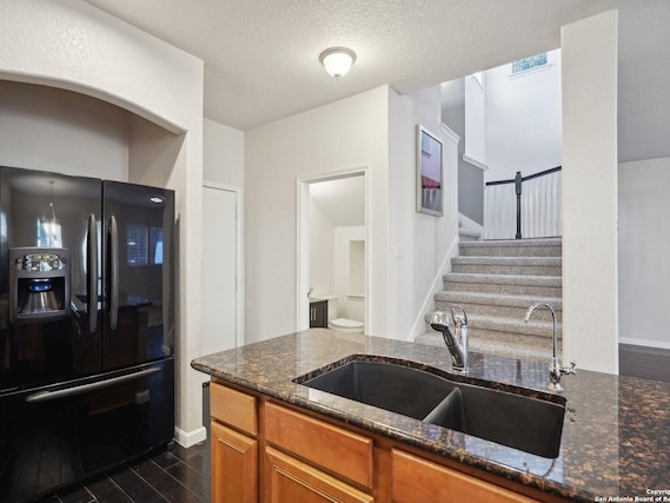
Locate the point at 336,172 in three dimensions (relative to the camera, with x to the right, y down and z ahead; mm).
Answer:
(6, -748, 3414)

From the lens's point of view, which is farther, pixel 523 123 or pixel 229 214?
pixel 523 123

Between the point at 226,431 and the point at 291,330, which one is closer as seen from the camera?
the point at 226,431

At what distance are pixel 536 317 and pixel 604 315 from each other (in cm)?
125

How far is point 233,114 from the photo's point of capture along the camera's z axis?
146 inches

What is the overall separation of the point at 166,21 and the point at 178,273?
64.7 inches

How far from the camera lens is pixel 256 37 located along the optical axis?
240cm

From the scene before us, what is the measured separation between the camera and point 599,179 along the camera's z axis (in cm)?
218

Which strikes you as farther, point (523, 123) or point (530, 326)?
point (523, 123)

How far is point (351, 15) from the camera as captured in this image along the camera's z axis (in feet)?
7.27

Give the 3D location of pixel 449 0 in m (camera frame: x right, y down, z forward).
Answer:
(0.66, -1.45, 2.11)

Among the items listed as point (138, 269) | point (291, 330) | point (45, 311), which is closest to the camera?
point (45, 311)

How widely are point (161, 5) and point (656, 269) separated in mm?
6591

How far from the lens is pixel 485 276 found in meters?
3.90

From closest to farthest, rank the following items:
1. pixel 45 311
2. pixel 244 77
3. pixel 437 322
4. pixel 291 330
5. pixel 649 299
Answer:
1. pixel 437 322
2. pixel 45 311
3. pixel 244 77
4. pixel 291 330
5. pixel 649 299

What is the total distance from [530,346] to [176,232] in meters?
3.00

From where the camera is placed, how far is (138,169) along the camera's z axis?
2.89 metres

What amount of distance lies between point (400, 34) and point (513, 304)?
2.52 metres

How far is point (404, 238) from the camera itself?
3.36 m

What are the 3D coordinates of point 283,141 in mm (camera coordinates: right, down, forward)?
(-563, -1177, 3844)

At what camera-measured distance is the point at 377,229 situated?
3149mm

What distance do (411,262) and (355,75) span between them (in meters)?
1.72

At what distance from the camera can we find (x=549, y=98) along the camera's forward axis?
5.87 meters
